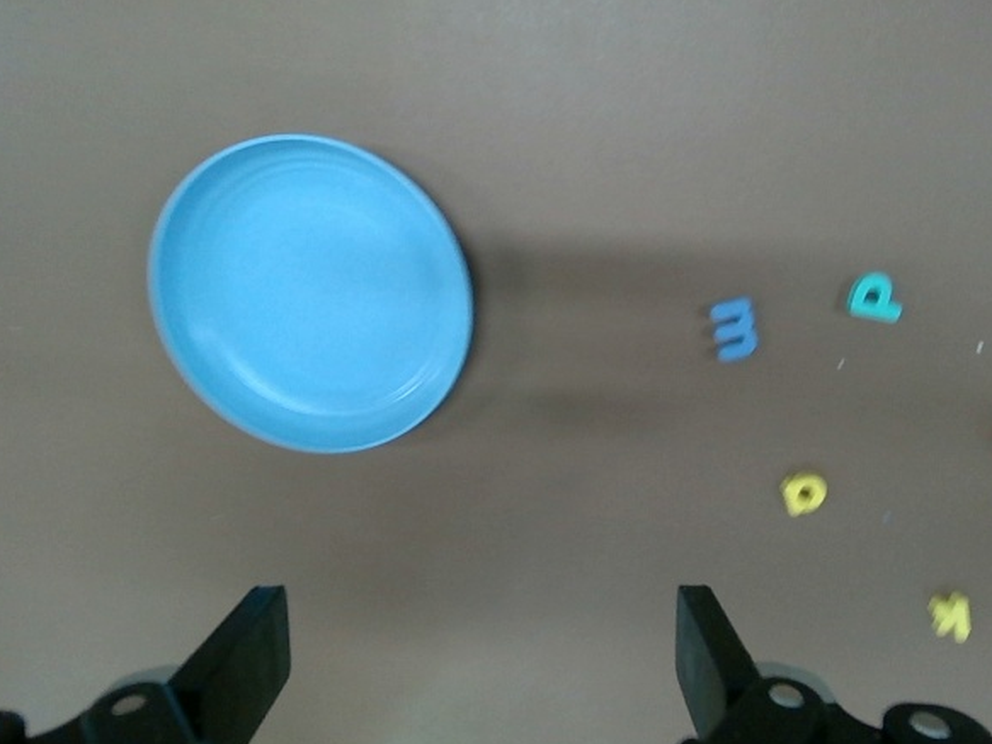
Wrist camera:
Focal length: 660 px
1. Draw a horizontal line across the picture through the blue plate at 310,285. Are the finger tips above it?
No.
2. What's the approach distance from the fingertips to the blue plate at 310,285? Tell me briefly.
25.7 cm forward.
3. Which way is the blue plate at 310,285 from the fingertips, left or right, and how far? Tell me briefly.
Something like 12.5 cm left.
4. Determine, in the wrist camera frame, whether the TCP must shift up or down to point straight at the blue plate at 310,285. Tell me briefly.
Needs to go up.
